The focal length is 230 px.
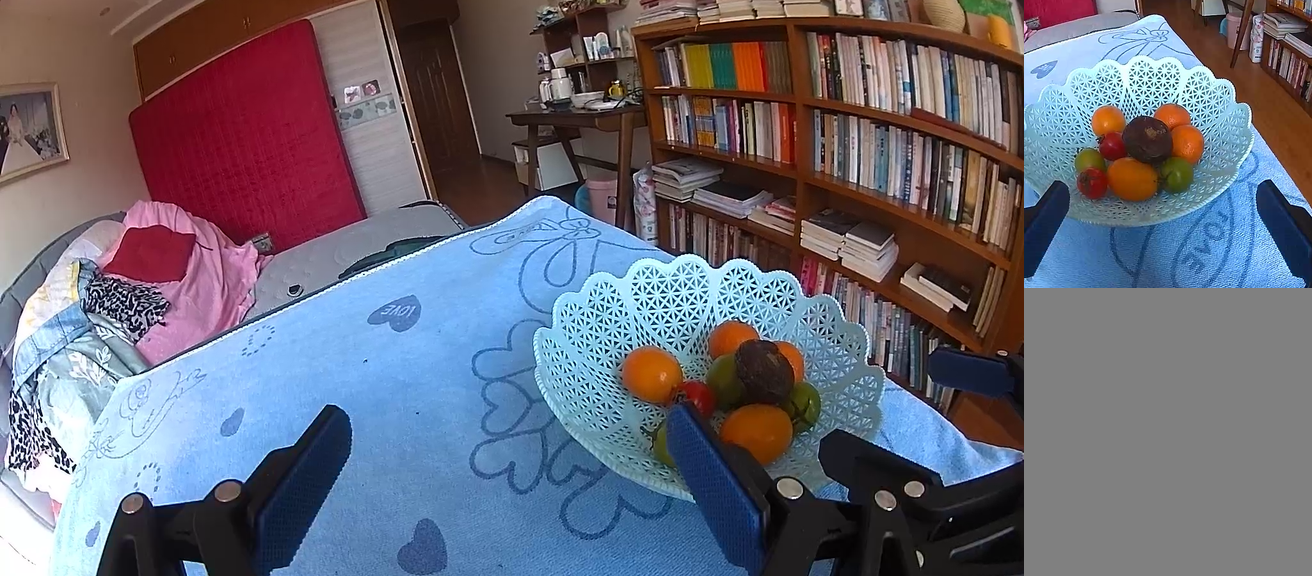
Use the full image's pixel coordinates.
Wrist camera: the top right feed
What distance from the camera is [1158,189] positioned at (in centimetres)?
19.1

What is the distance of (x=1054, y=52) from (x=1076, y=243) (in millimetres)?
466

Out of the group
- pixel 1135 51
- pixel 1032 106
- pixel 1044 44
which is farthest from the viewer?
pixel 1044 44

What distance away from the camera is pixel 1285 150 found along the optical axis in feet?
3.737

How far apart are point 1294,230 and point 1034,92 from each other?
16.11 inches

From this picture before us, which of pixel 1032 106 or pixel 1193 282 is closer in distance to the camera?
pixel 1193 282

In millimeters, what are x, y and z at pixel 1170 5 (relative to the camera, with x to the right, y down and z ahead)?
(53, -2311, 3442)

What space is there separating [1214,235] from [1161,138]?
3.52 inches

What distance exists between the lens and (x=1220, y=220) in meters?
0.183

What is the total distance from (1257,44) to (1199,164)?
1.815 m

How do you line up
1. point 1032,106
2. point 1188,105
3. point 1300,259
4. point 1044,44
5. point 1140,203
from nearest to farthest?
point 1300,259, point 1140,203, point 1032,106, point 1188,105, point 1044,44

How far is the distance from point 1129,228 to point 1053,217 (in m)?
0.099

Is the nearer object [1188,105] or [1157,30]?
[1188,105]

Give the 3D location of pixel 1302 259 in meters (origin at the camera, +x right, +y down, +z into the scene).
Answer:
(0.048, 0.042, 0.065)

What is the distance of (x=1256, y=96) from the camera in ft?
4.891

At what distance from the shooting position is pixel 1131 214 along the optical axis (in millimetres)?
165

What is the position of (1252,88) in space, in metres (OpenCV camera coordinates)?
(0.601, -0.381, 1.558)

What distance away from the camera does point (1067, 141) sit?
23.3cm

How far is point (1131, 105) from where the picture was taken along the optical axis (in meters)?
0.282

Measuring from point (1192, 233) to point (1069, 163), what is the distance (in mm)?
132

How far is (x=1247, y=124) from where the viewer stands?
191 millimetres

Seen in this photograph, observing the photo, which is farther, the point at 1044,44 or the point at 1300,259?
the point at 1044,44

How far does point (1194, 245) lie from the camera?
0.170m
